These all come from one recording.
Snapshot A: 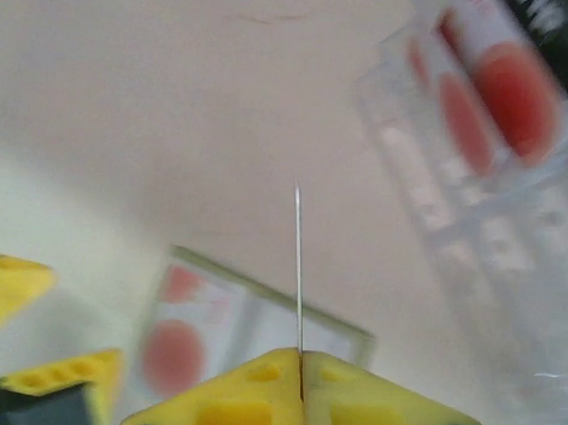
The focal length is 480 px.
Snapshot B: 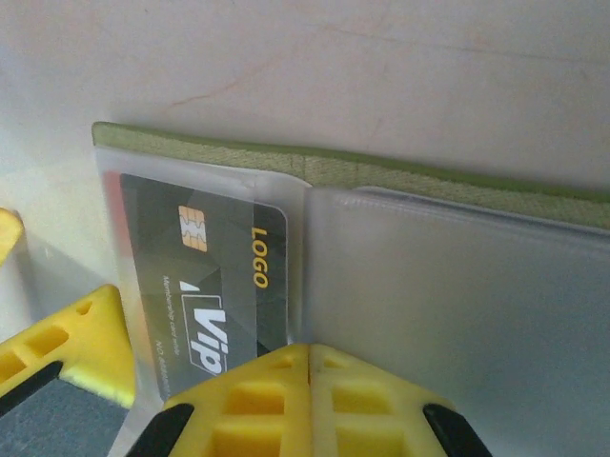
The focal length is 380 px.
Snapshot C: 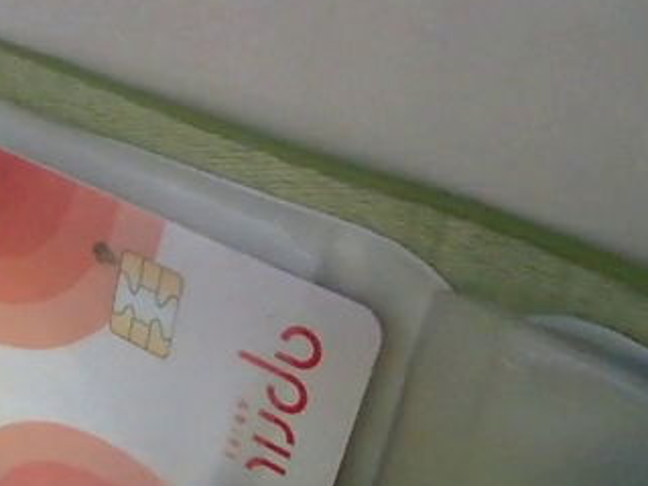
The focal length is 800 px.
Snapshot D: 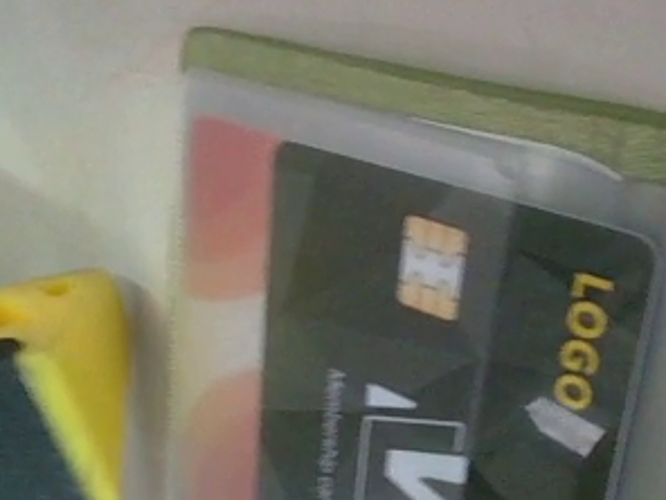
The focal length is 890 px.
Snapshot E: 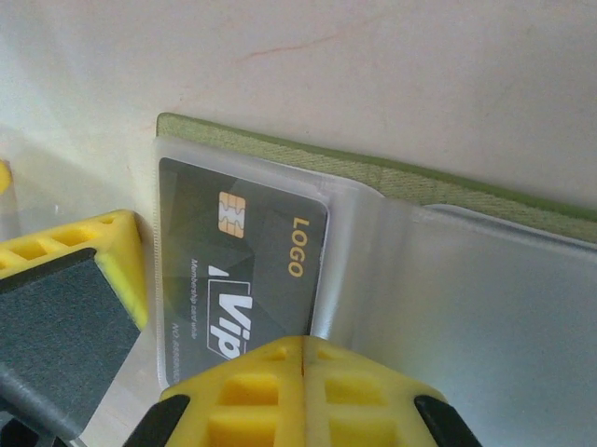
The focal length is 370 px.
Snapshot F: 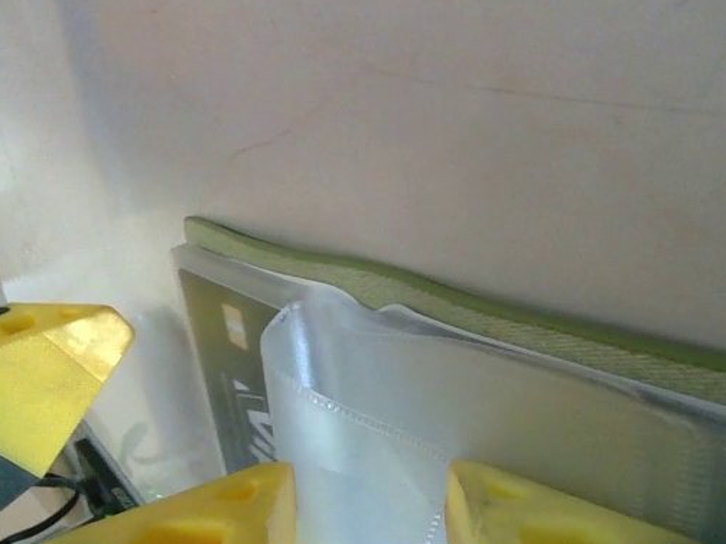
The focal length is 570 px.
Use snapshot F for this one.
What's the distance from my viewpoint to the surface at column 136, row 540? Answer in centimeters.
6.7 centimetres.
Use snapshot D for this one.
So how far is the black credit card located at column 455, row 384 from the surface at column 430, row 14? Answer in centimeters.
4.7 centimetres.
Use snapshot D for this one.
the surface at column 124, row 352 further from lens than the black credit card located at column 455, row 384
Yep.
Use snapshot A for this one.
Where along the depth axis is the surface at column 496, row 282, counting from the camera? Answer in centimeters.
25.0 centimetres.
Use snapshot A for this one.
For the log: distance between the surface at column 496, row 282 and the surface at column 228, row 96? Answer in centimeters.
22.0 centimetres.
